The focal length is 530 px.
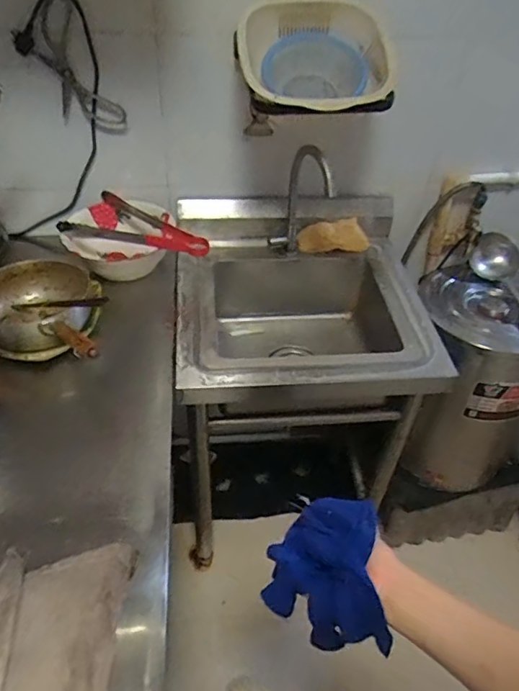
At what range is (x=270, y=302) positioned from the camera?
124.8cm

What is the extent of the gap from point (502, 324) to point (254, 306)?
543 millimetres

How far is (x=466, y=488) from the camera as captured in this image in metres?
1.37

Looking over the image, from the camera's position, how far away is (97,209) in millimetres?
1132

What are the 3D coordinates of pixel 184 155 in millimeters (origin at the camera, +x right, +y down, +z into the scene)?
(-158, -402, 1128)

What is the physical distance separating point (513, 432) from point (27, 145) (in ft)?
3.96

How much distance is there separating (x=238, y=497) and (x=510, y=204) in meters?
1.08

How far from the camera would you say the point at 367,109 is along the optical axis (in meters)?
0.88

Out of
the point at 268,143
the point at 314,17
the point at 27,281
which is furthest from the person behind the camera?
the point at 268,143

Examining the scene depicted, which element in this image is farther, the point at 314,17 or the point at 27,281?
the point at 27,281

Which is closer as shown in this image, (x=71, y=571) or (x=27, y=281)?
(x=71, y=571)

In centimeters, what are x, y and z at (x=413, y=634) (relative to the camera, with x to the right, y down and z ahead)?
(13.7, 25.8, 47.6)

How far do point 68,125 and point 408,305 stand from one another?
0.75 meters

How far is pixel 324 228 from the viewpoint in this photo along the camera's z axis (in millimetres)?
1183

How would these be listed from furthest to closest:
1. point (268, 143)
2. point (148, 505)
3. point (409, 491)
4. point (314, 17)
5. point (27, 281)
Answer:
point (409, 491)
point (268, 143)
point (27, 281)
point (314, 17)
point (148, 505)

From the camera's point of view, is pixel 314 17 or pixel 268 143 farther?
pixel 268 143

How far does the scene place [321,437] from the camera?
1560 millimetres

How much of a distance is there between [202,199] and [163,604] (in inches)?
32.60

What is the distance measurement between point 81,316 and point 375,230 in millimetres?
665

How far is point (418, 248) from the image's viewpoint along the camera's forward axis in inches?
52.50

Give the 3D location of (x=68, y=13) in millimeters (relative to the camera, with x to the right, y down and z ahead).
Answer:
(-319, -556, 892)

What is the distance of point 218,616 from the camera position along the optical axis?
4.428 ft

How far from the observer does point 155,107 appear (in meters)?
1.04
